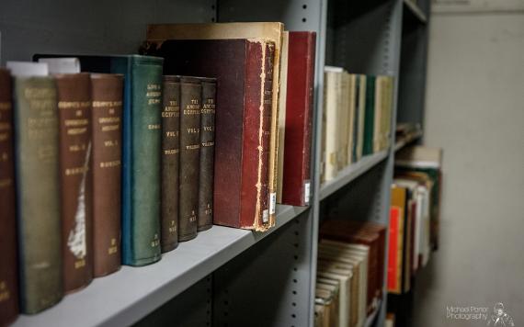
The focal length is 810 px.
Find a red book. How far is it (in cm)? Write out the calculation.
Pixel: (299, 118)
Edge pixels: (295, 205), (302, 32)
Apparent size = sqrt((302 - 295)^2 + (205 - 32)^2) = 173 px
True size ≈ 27.9 cm
Depth = focal length * true size / apparent size = 810 * 27.9 / 173 = 130.6 cm
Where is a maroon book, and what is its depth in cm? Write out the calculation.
Pixel: (234, 121)
Edge pixels: (220, 40), (253, 228)
Apparent size = sqrt((253 - 220)^2 + (228 - 40)^2) = 191 px
True size ≈ 27.1 cm
Depth = focal length * true size / apparent size = 810 * 27.1 / 191 = 114.9 cm
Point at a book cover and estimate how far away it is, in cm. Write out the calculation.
Pixel: (106, 171)
Edge pixels: (106, 274), (108, 73)
Apparent size = sqrt((108 - 106)^2 + (274 - 73)^2) = 201 px
True size ≈ 23.1 cm
Depth = focal length * true size / apparent size = 810 * 23.1 / 201 = 93.1 cm
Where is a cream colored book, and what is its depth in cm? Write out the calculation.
Pixel: (236, 33)
Edge pixels: (209, 24), (273, 224)
Apparent size = sqrt((273 - 209)^2 + (224 - 24)^2) = 210 px
True size ≈ 30.9 cm
Depth = focal length * true size / apparent size = 810 * 30.9 / 210 = 119.2 cm
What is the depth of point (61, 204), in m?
0.871
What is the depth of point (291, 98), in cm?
131.3
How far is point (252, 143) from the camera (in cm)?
114.8
